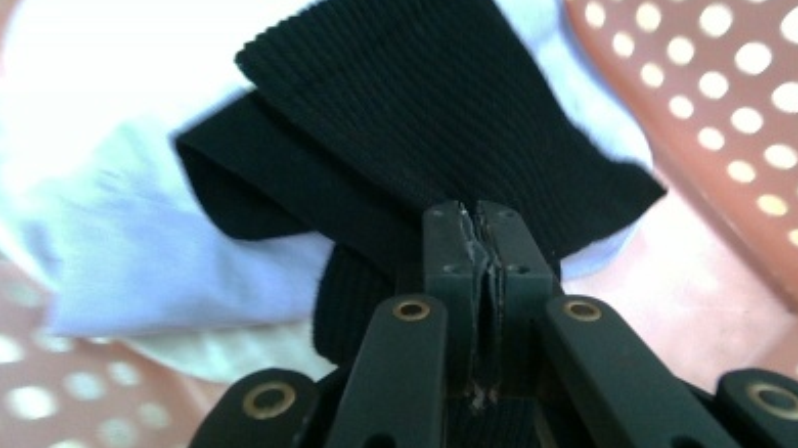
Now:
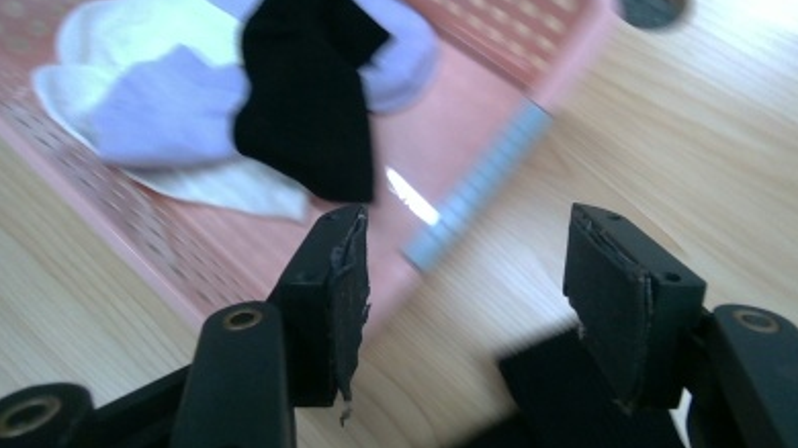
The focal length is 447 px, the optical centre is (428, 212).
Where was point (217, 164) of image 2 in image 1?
[274, 326]
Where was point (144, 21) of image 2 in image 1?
[176, 22]
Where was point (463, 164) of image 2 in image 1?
hidden
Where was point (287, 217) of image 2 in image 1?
hidden
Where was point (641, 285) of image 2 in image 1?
on the gripper
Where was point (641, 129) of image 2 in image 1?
out of view
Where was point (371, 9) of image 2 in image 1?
[559, 93]
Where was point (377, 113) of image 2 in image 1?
hidden
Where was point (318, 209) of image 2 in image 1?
hidden
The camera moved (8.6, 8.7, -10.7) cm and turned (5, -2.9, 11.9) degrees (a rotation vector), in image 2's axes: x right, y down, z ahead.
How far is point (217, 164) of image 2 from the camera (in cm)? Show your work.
In image 1: (274, 326)
Lens distortion: small
With the camera's turn undone = (274, 326) rotated by (-5, 2.9, -11.9) degrees = (326, 394)
Parallax in y = 394 − 164 = 230 px
Pixels from centre = 394 − 212 = 182 px
Depth = (focal length × move down − pixels from centre × move ahead) / parallax = (447 × 8.7 − 182 × (-10.7)) / 230 = (3888.9 − (-1947.4)) / 230 = 5836.3 / 230 = 25.4 cm
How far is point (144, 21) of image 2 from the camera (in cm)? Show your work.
In image 1: (176, 22)
Lens distortion: small
With the camera's turn undone = (176, 22) rotated by (-5, 2.9, -11.9) degrees = (183, 121)
Parallax in y = 121 − 21 = 100 px
Pixels from centre = 121 − 212 = -91 px
Depth = (focal length × move down − pixels from centre × move ahead) / parallax = (447 × 8.7 − (-91) × (-10.7)) / 100 = (3888.9 − 973.7) / 100 = 2915.2 / 100 = 29.2 cm
